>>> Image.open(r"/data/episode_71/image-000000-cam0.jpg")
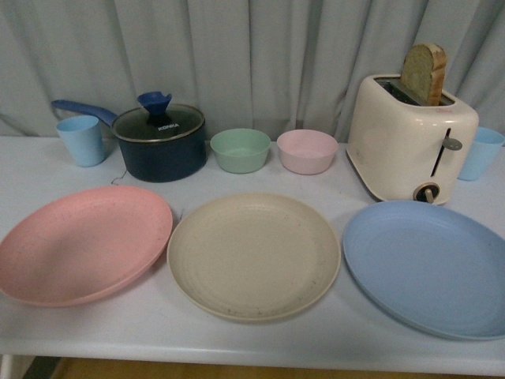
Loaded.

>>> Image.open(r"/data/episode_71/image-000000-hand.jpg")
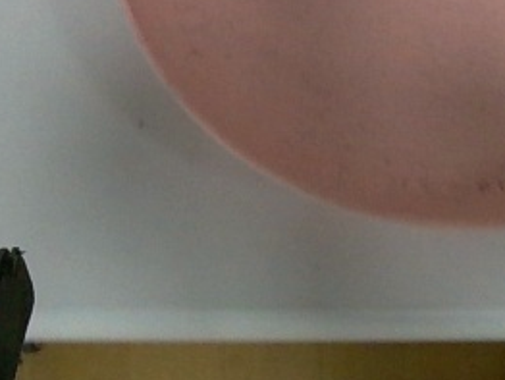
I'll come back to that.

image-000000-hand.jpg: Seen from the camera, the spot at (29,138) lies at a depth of 26.4 centimeters.
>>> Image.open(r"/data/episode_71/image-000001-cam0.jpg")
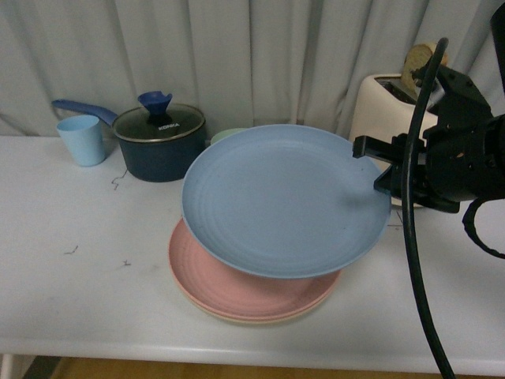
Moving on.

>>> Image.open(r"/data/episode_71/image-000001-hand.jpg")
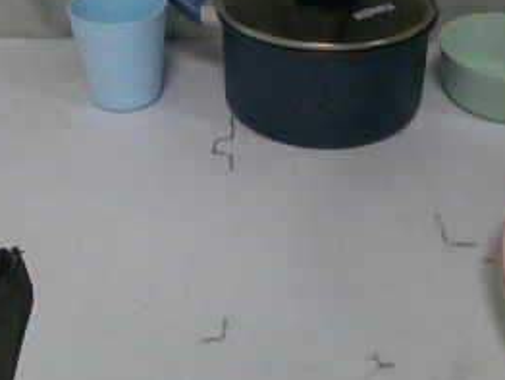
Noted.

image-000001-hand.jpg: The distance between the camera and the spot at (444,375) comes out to 41.2 centimeters.
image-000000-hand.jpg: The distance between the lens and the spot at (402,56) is 26.1 centimeters.
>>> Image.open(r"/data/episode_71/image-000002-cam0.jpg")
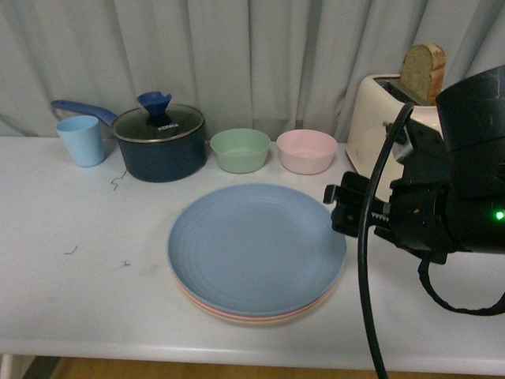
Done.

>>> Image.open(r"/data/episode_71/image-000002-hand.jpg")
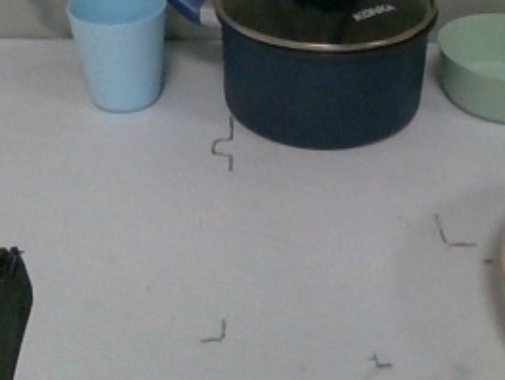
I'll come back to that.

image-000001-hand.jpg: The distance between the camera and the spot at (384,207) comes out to 52.2 centimeters.
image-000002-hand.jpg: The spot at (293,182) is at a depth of 54.4 centimeters.
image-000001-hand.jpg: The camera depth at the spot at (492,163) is 56.1 centimeters.
